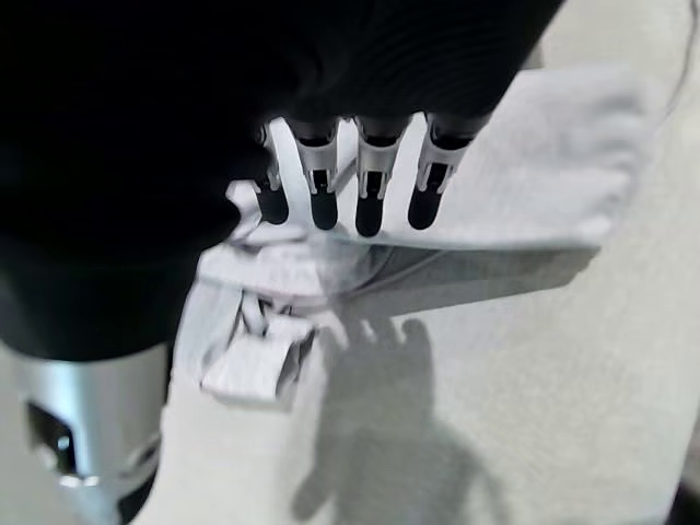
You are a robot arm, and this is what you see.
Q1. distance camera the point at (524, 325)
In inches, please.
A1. 8.2 in

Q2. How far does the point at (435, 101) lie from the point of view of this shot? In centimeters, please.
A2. 7.3 cm

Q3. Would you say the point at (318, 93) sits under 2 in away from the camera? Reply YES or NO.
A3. NO

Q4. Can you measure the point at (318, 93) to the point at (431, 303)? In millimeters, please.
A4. 180 mm

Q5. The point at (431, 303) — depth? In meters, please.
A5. 0.224 m

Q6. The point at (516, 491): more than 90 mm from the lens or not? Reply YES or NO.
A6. YES

